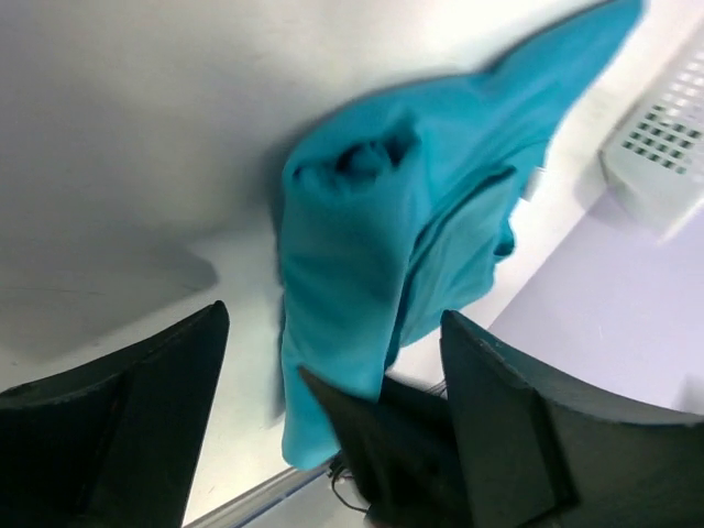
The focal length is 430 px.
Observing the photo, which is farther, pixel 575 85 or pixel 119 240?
pixel 575 85

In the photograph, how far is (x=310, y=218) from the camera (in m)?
0.15

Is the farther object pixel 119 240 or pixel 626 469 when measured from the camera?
pixel 119 240

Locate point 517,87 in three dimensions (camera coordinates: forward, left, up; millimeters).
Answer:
(188, -74, 79)

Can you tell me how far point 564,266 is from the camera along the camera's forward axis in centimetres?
76.8

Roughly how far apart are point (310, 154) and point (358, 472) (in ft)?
0.53

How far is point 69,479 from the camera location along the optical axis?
6.7 centimetres

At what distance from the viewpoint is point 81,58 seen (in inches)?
3.40

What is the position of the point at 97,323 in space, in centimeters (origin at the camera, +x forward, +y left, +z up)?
(13.5, 8.0, -1.8)

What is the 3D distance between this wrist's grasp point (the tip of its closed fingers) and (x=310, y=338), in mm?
40

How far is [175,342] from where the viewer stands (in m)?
0.11

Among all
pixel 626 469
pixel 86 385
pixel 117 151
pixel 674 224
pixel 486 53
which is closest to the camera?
pixel 626 469

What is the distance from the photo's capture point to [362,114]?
146 millimetres

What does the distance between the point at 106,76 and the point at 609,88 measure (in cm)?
37.3

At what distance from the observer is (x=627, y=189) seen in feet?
1.51

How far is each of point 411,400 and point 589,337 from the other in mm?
675

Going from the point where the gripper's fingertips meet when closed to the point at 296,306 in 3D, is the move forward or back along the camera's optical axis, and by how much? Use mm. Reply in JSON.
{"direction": "forward", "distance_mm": 28}

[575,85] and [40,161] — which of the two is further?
[575,85]

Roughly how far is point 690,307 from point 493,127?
0.68 meters

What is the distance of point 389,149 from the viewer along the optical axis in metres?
0.16

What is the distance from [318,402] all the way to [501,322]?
678mm

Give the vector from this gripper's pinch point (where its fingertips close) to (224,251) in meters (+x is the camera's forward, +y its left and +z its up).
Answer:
(0.005, 0.039, 0.023)

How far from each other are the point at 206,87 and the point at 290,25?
0.03m

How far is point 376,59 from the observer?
144mm

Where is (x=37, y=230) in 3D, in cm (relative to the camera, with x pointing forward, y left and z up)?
(10.3, 7.6, 0.9)

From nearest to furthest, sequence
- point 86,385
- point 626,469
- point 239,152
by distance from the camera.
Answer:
point 626,469 → point 86,385 → point 239,152

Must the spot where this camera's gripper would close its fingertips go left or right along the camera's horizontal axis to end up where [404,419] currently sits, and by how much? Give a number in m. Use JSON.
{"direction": "right", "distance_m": 0.030}
